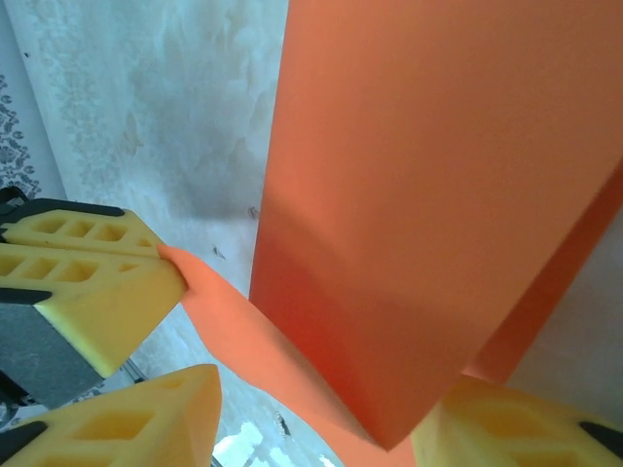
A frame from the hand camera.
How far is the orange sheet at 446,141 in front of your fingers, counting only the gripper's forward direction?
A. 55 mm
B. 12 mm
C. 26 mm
B
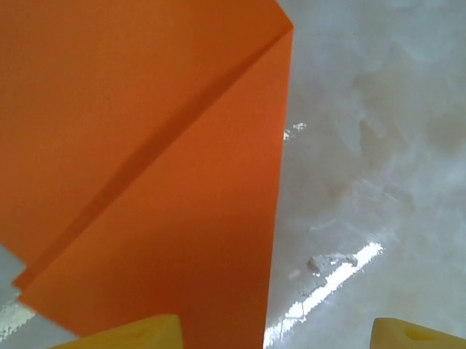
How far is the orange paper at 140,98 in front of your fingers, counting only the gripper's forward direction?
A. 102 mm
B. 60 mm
B
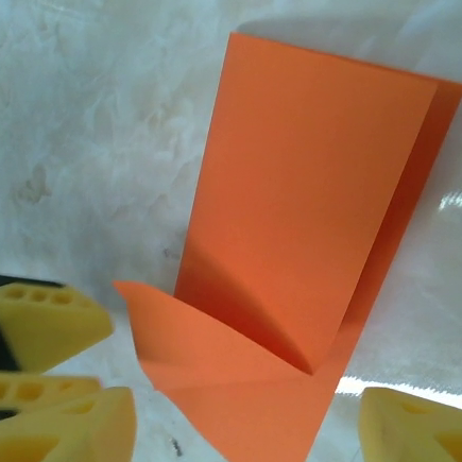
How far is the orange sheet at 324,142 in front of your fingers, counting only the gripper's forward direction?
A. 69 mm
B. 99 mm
A
